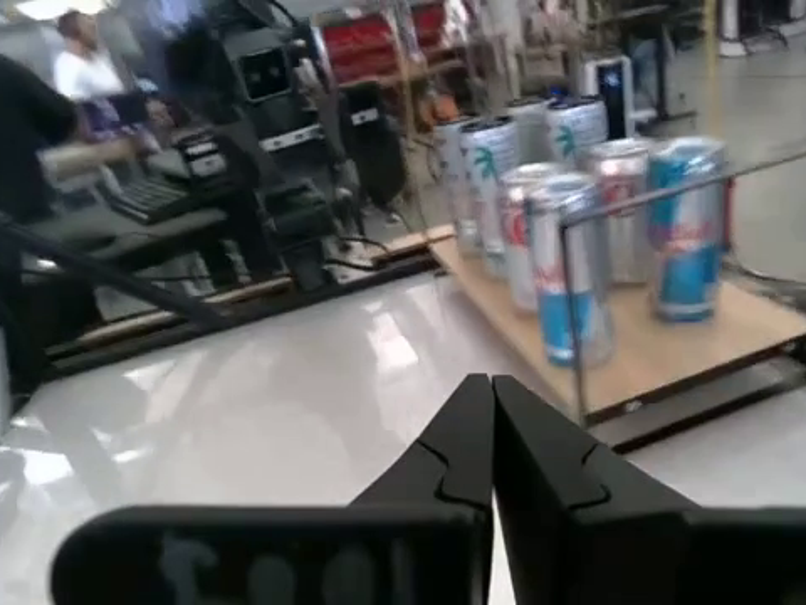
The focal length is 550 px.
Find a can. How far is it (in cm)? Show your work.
Position in the image: (565, 194)
Edge pixels: (535, 272), (600, 266)
Apparent size = sqrt((600 - 535)**2 + (272 - 266)**2) = 65 px
Actual size ~ 4.4 cm
Distance from the camera = focal length * actual size / apparent size = 550 * 4.4 / 65 = 37.2 cm
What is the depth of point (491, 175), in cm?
51.3
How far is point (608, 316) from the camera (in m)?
0.40
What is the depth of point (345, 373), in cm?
55.2
